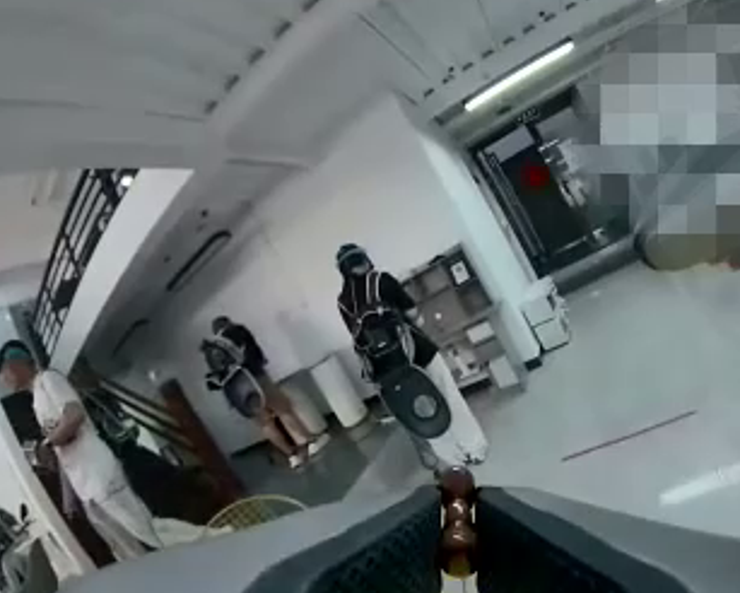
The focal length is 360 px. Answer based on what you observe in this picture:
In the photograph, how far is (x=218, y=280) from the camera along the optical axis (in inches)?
165.82

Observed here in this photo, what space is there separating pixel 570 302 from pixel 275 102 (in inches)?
147.00

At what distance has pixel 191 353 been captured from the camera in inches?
185.35

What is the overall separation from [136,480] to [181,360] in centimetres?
182.3

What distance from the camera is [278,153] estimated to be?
2.89m

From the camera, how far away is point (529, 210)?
196.69 inches

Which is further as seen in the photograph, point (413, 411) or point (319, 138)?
point (319, 138)

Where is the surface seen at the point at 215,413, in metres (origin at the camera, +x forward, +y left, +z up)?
(4.830, 2.135, -1.556)

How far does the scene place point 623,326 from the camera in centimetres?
252.5

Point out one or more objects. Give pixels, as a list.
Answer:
- slim spoon [459,531]

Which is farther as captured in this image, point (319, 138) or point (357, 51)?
point (319, 138)

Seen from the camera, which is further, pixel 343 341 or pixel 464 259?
pixel 343 341

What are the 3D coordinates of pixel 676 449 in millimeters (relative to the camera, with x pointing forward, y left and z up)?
(1127, -1277, -669)

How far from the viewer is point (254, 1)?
1.59m

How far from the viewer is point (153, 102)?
75.57 inches

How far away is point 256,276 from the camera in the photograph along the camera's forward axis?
394.5 centimetres

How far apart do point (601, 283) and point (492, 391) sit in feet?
7.56

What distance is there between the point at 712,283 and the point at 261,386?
13.080 ft
